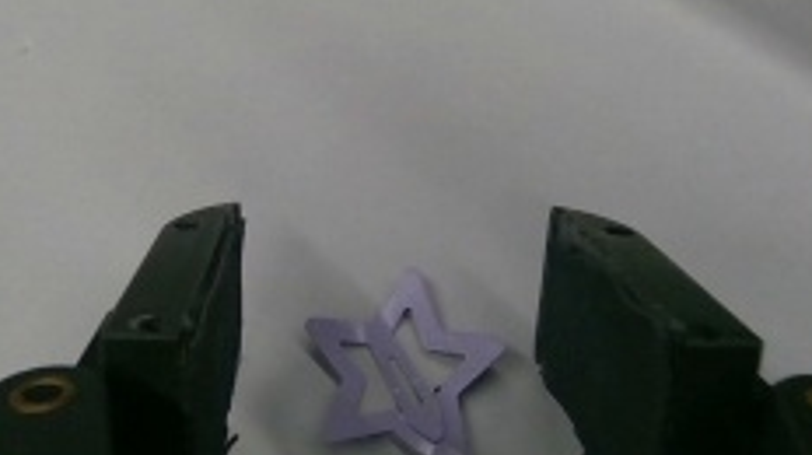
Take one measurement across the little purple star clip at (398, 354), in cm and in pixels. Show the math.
Physical size ≈ 2.5 cm
Edge pixels: (372, 436), (423, 280)
Apparent size = √((423 - 372)² + (436 - 280)²) = 164 px
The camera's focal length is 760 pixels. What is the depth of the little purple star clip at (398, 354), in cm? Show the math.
Distance from the camera = focal length · physical size / apparent size = 760 · 2.5 / 164 = 11.6 cm
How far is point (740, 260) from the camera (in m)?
0.116
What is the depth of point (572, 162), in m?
0.128
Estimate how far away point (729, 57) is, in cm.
13.5
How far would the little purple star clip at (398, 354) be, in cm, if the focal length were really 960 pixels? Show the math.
Distance from the camera = focal length · physical size / apparent size = 960 · 2.5 / 164 = 14.6 cm
